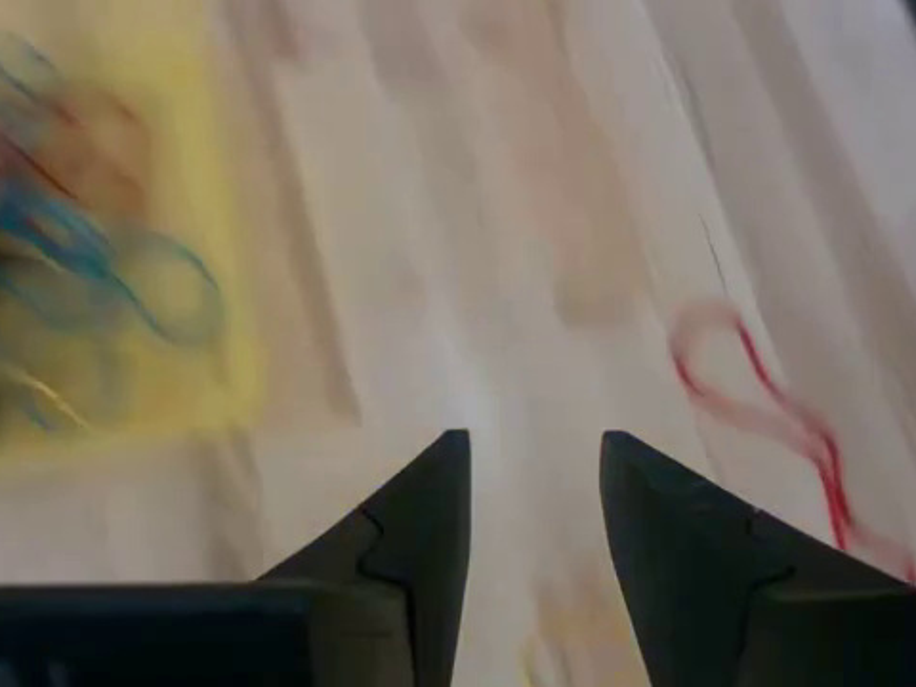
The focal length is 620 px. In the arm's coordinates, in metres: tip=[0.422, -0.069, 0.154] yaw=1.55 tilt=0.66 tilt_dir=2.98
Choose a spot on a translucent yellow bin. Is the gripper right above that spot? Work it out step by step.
Translucent yellow bin: at (123, 44)
Spot straight below the gripper: (471, 503)
Gap right in the picture ~ -0.151 m
Gap up in the picture ~ 0.185 m
Picture right, in the arm's axes = (cos(yaw), sin(yaw)) = (cos(1.55), sin(1.55)) = (0.021, 1.000)
Picture up, in the arm's axes = (-sin(yaw), cos(yaw)) = (-1.000, 0.021)
Move = gap right * picture right + gap up * picture up = -0.151 * (0.021, 1.000) + 0.185 * (-1.000, 0.021) = (-0.188, -0.147) m
New position = tip + move = (0.422, -0.069) + (-0.188, -0.147) = (0.234, -0.216) m
Length of the move = sqrt((-0.188)**2 + (-0.147)**2) = 0.239 m
Lined up (within 0.02 m)? 0.239 >= 0.02, so no
